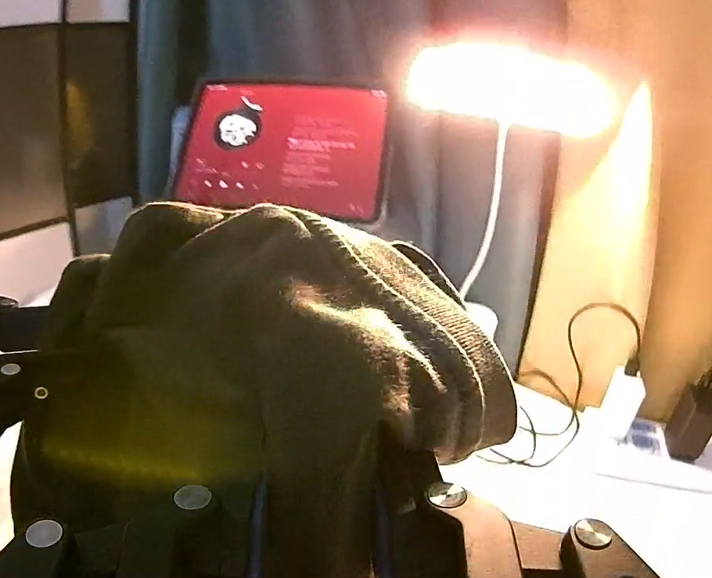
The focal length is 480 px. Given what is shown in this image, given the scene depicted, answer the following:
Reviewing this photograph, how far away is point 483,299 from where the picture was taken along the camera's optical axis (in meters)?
0.53

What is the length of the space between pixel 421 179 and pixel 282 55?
0.902 ft

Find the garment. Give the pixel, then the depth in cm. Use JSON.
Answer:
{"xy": [290, 326], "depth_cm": 10.7}

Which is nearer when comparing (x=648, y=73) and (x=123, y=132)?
(x=648, y=73)

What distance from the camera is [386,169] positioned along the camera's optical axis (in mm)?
504

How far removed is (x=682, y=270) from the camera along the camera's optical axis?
36.7 centimetres

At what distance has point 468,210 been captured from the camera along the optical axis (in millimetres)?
491

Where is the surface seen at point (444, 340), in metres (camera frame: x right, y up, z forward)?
(0.021, -0.012, 0.111)

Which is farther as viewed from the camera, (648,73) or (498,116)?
(498,116)

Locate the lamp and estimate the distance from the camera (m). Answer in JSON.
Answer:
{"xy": [509, 91], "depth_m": 0.357}

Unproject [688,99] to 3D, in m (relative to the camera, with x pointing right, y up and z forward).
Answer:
(0.269, 0.147, 0.295)

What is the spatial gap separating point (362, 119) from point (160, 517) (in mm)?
505

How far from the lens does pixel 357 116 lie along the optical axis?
518 millimetres

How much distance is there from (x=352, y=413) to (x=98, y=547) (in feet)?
0.18

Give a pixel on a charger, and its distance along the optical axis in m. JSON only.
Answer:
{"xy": [697, 412], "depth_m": 0.358}

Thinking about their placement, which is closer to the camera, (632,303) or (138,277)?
(138,277)

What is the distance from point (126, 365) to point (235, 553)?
0.251 ft

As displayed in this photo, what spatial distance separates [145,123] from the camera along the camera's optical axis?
547mm

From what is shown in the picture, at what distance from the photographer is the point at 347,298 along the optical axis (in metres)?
0.12

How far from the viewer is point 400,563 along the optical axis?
0.07 m
